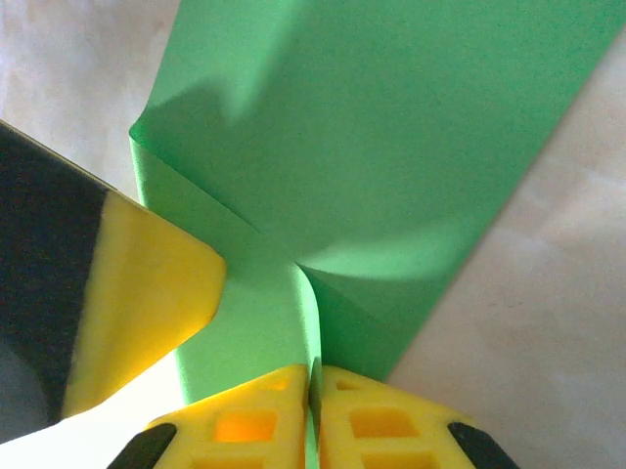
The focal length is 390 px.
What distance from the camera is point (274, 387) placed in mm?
79

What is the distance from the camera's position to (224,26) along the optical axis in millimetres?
99

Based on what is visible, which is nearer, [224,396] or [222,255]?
[224,396]

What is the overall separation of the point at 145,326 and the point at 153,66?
0.268 ft

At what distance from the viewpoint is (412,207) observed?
80 millimetres

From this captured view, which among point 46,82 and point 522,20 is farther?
point 46,82

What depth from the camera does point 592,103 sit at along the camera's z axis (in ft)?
0.21

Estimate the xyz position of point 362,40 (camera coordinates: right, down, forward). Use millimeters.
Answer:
(11, -43, 82)

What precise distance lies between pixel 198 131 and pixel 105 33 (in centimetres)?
5.2

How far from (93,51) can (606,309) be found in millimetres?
154

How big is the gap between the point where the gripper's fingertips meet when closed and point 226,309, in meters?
0.03

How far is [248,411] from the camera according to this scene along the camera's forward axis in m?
0.07

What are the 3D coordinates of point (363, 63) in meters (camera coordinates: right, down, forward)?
(0.011, -0.038, 0.083)

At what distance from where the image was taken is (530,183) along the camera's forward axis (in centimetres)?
7.0

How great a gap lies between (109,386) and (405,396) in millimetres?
52

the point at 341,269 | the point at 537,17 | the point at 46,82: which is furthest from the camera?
the point at 46,82

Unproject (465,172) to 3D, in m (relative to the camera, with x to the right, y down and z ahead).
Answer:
(0.030, -0.013, 0.075)

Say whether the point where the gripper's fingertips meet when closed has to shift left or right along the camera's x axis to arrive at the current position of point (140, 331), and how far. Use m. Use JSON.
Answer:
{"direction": "left", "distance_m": 0.031}

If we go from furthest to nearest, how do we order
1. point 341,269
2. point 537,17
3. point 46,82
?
point 46,82 > point 341,269 > point 537,17

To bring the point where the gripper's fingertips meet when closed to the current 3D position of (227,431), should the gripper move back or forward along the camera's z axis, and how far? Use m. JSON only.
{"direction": "back", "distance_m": 0.023}

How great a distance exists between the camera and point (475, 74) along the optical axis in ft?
0.24

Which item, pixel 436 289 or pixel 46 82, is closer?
pixel 436 289

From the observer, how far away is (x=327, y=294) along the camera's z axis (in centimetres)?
9.0

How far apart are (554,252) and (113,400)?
14.1cm

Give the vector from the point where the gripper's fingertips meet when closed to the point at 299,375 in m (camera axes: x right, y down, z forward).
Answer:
(-0.004, -0.006, -0.011)

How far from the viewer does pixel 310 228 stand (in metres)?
0.09

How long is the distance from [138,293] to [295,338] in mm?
42
